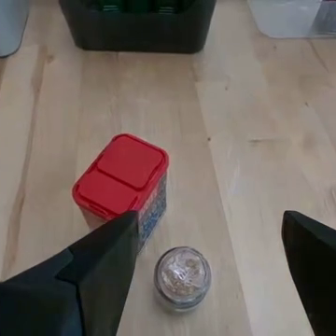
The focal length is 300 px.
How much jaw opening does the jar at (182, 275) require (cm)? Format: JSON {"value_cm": 3.8}
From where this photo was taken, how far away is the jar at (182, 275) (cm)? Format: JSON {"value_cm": 19.8}
